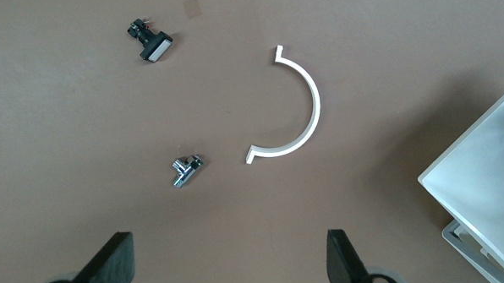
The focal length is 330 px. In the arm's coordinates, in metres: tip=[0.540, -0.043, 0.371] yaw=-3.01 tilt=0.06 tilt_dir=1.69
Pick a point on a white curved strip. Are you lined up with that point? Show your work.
White curved strip: at (262, 152)
Going straight down, the gripper lands at: (246, 119)
Offset right in the image ~ 0.024 m
Offset up in the image ~ -0.052 m
Image right, in the arm's axes = (cos(yaw), sin(yaw)) = (cos(-3.01), sin(-3.01)) = (-0.991, -0.131)
Image up, in the arm's axes = (-sin(yaw), cos(yaw)) = (0.131, -0.991)
Move = offset right * image right + offset up * image up = 0.024 * (-0.991, -0.131) + (-0.052) * (0.131, -0.991) = (-0.031, 0.048) m
Goal = tip + move = (0.540, -0.043) + (-0.031, 0.048) = (0.509, 0.005) m
Length of the move = sqrt((-0.031)**2 + 0.048**2) = 0.057 m
Lined up (within 0.02 m)? 0.057 >= 0.02, so no
